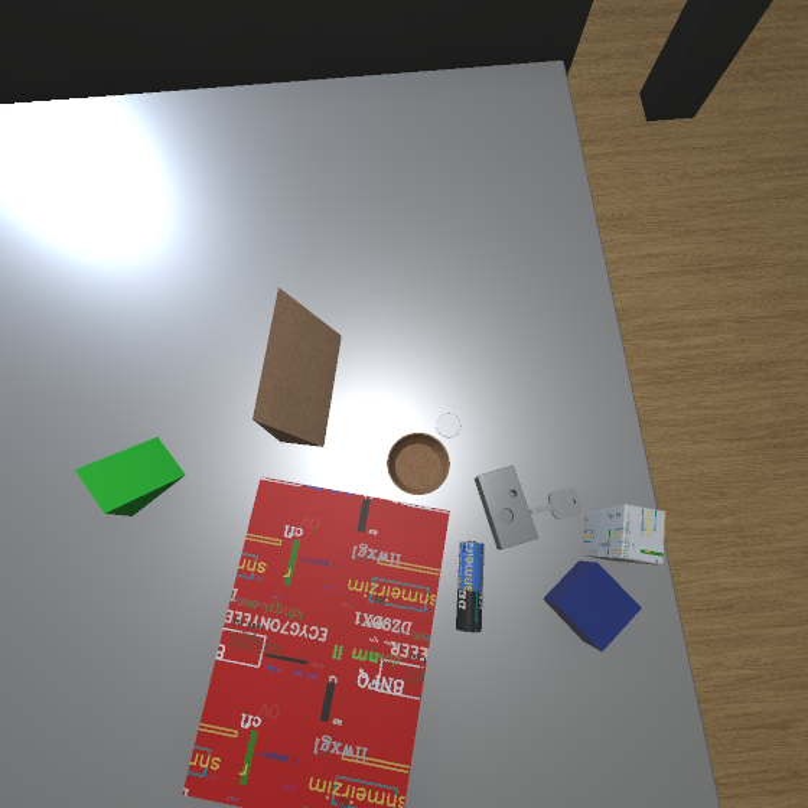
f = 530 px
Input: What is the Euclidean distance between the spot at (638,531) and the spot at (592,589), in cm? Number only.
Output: 6.5
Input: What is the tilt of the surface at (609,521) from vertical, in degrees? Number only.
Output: 0
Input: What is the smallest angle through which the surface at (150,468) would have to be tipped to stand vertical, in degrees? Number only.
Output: 52
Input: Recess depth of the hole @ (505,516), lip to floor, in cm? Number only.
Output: 0.6
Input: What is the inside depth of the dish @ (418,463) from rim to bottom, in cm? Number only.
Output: 1.8
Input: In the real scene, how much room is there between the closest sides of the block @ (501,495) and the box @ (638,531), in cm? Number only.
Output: 4.3
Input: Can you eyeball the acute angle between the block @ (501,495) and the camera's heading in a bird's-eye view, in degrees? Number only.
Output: 15
